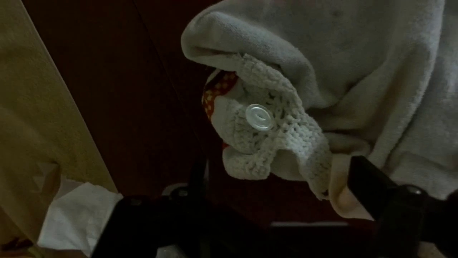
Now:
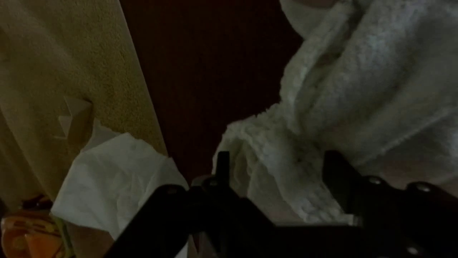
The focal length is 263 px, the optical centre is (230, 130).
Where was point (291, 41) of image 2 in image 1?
[179, 122]
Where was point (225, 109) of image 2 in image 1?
[150, 160]
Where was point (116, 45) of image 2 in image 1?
[74, 126]
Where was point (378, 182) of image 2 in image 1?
on the gripper
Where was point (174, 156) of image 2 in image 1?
[122, 192]
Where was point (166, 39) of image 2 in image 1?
[108, 121]
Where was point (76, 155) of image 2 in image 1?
[48, 202]
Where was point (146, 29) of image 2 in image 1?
[94, 116]
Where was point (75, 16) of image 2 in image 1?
[41, 108]
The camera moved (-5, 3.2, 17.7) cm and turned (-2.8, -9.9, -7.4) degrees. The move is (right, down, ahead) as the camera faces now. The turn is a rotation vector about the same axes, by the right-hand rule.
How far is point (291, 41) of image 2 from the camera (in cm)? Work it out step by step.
Same point in image 1: (179, 122)
Lens distortion: small
Corrected for the turn = (179, 122) rotated by (2.8, 9.9, 7.4) degrees = (227, 106)
Shift in y = 106 - 41 = 65 px
Pixels from centre = 106 - 130 = -24 px
Depth = (focal length * move down - pixels from centre * move ahead) / shift = (263 * 3.2 - (-24) * 17.7) / 65 = (841.6 - (-424.8)) / 65 = 1266.4 / 65 = 19.5 cm
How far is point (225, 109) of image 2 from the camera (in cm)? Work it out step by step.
Same point in image 1: (150, 160)
Lens distortion: small
Corrected for the turn = (150, 160) rotated by (2.8, 9.9, 7.4) degrees = (195, 139)
Shift in x = 195 - 225 = -30 px
Pixels from centre = 195 - 230 = -35 px
Depth = (focal length * move right - pixels from centre * move ahead) / shift = (263 * (-5) - (-35) * 17.7) / (-30) = (-1315 - (-619.5)) / (-30) = -695.5 / (-30) = 23.2 cm
